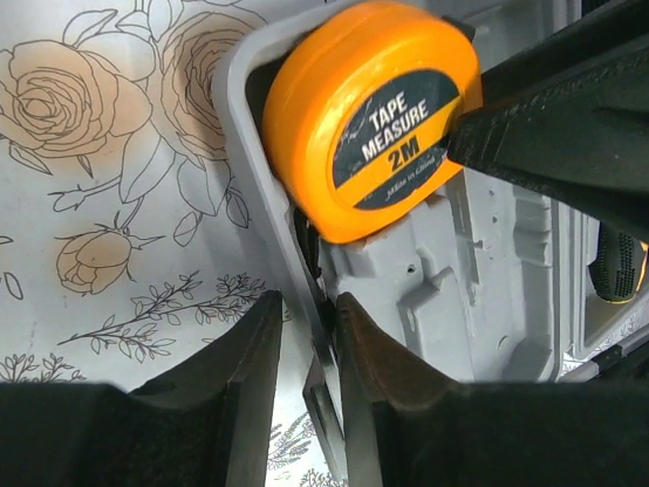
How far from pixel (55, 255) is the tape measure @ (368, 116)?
It's about 84 millimetres.
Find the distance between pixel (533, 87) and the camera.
It's about 108 millimetres away.
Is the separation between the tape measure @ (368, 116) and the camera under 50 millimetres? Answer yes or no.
no
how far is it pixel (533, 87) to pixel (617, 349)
The distance is about 296 millimetres.
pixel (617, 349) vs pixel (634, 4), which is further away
Pixel (617, 349), I'd say.
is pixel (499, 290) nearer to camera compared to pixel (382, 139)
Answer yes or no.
no
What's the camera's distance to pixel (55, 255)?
Roughly 112 millimetres.
